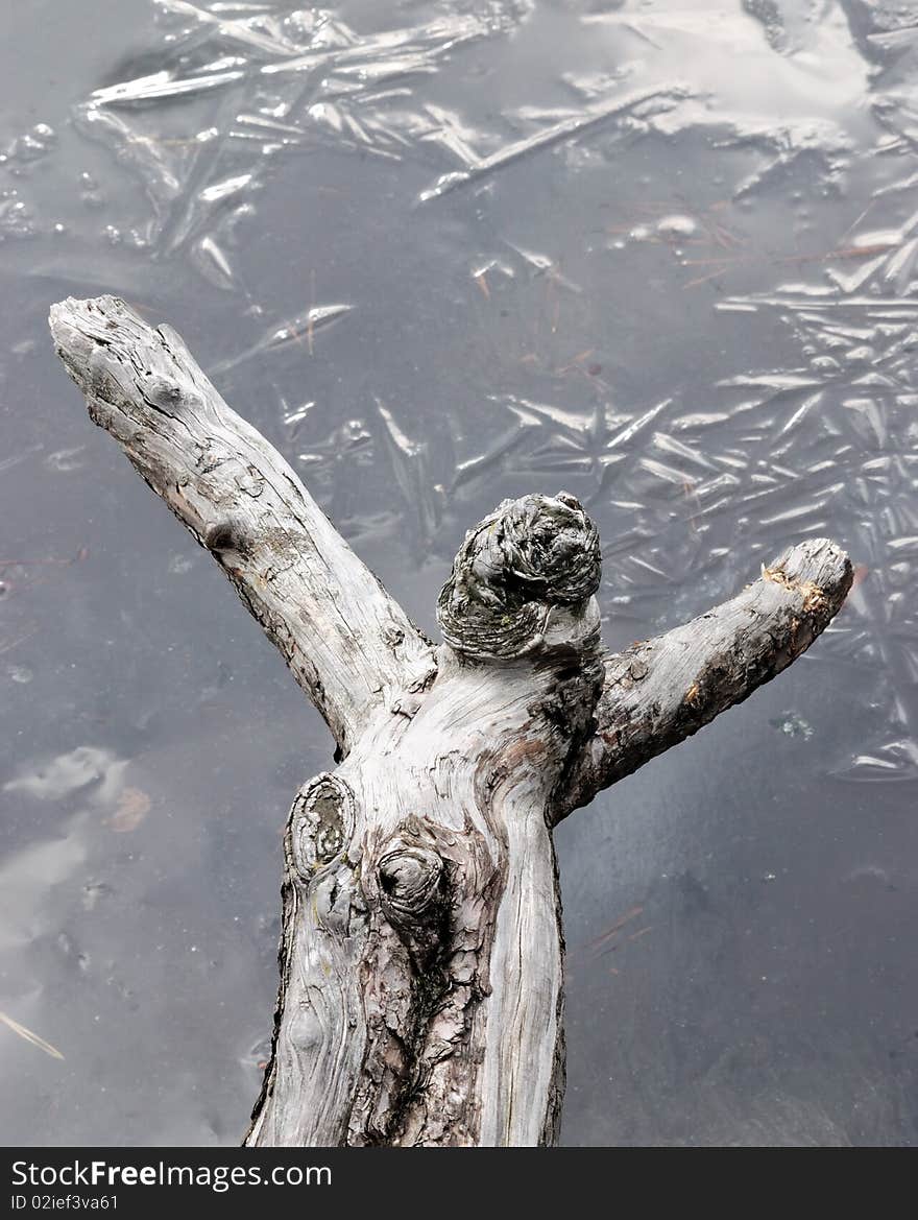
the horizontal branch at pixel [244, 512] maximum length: 0.38 meters
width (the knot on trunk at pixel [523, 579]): 0.10 meters
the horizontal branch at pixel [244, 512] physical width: 0.08 meters
